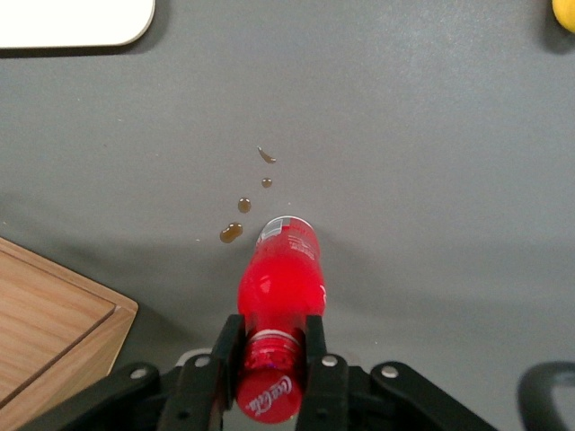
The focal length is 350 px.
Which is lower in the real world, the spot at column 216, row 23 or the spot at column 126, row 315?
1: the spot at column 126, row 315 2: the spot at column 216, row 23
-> 2
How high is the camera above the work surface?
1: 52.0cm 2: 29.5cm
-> 2
